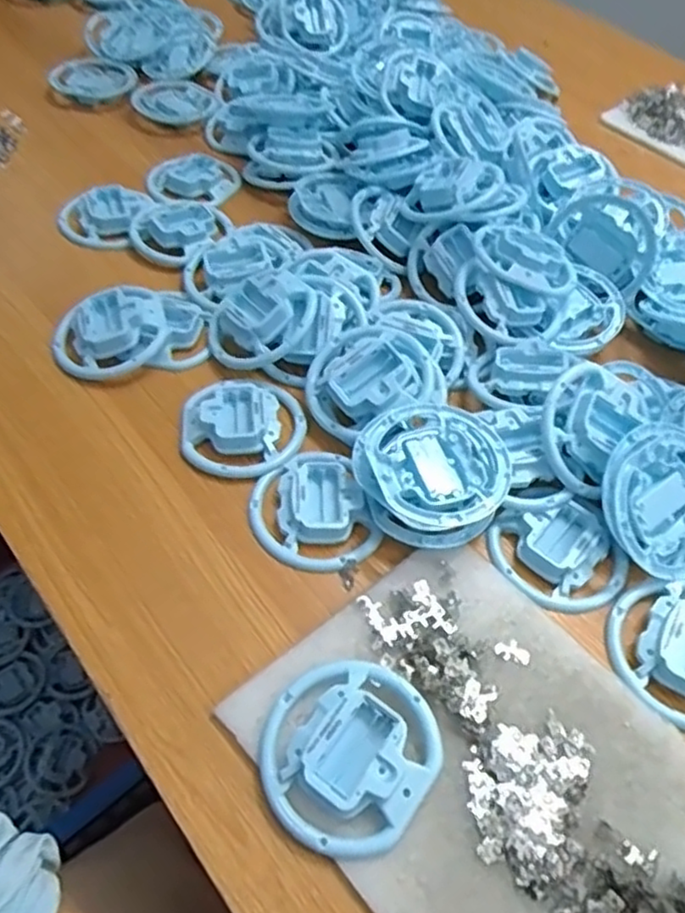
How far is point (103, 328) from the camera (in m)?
0.571
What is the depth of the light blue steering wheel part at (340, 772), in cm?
39.2
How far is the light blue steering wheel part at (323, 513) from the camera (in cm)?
50.2
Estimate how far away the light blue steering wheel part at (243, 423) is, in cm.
54.9
